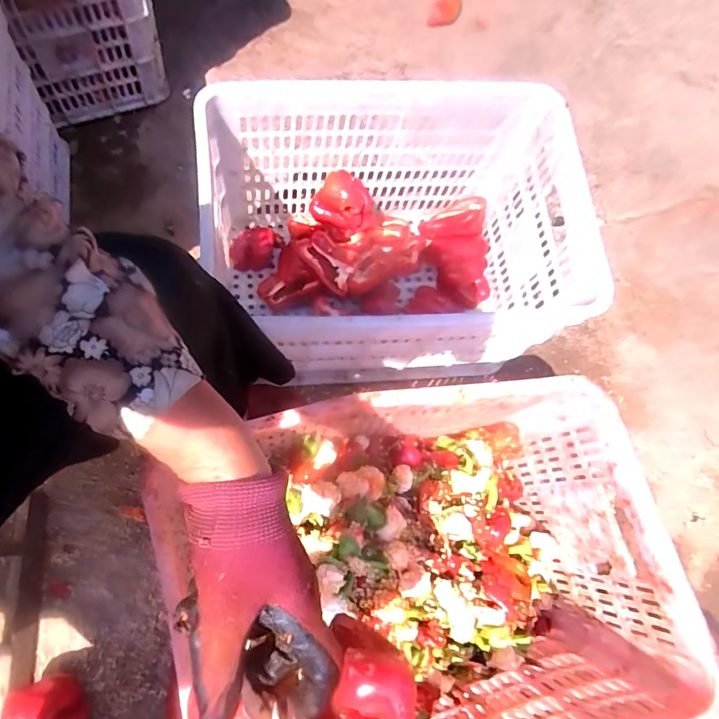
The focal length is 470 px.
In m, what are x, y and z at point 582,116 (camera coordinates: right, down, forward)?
(0.528, -0.583, 1.259)

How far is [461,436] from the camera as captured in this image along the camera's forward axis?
0.726 m

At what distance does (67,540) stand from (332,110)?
787 mm

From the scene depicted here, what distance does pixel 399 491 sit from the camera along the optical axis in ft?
2.031

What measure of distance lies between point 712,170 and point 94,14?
1343mm

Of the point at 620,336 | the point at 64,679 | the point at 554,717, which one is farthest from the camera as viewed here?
the point at 620,336

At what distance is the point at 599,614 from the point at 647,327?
0.596 metres

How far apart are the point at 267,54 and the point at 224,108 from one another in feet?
2.403

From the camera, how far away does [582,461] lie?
60.4 cm

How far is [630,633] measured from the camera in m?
0.582

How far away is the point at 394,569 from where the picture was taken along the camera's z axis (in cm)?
53.7

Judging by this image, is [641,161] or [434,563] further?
[641,161]

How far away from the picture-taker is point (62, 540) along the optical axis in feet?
2.202

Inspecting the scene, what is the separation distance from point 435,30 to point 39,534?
5.034 ft

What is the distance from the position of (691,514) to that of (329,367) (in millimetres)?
667

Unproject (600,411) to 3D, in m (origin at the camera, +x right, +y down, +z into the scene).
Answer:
(0.267, 0.062, 0.563)

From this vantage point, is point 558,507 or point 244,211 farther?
point 244,211

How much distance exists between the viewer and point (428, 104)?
2.507ft

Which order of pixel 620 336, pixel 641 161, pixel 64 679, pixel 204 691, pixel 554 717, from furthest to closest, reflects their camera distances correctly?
pixel 641 161 > pixel 620 336 > pixel 64 679 > pixel 554 717 > pixel 204 691

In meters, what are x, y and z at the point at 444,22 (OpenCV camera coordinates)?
(0.222, -0.928, 1.412)

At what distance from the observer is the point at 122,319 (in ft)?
0.859

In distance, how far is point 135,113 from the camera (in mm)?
1080

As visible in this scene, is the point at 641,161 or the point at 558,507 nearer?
the point at 558,507
